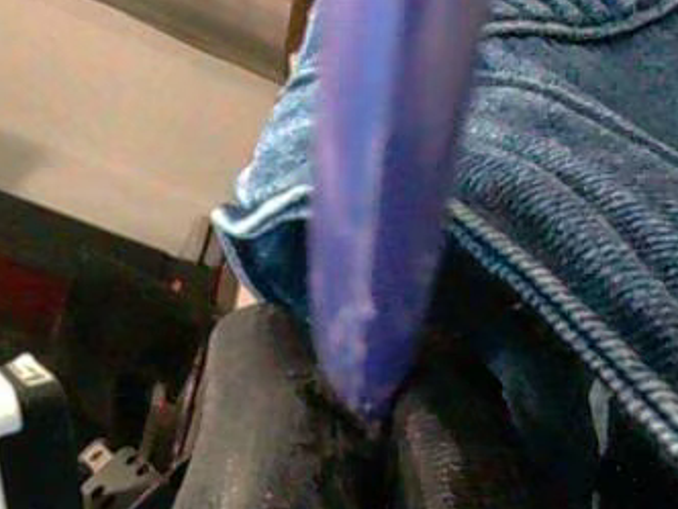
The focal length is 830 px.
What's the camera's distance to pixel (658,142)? 10.1cm.
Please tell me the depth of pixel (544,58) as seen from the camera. 11.4cm.
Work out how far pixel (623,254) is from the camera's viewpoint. 7.6cm.
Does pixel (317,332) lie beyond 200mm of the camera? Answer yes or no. No.
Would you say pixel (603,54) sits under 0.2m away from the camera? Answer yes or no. Yes.
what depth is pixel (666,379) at 7.1cm.
